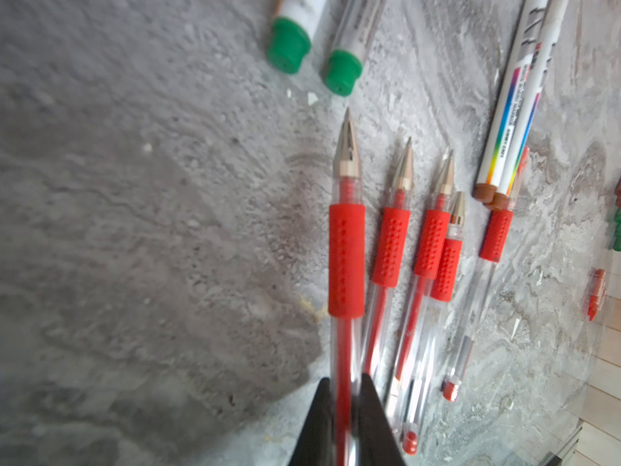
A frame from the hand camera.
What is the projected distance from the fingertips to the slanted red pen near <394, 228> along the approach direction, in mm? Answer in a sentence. The forward distance from the fingertips along the gripper's pointing direction to the slanted red pen near <394, 228> is 28 mm.
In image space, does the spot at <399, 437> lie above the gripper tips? No.
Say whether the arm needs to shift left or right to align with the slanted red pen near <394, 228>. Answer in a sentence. Relative to the end effector, the slanted red pen near <394, 228> falls on the right.
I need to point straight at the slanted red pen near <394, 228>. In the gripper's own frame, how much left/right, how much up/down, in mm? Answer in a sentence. The sideways and vertical offset from the gripper's axis to the slanted red pen near <394, 228> is 19 mm to the right and 46 mm up.
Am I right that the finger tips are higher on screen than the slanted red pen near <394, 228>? No.
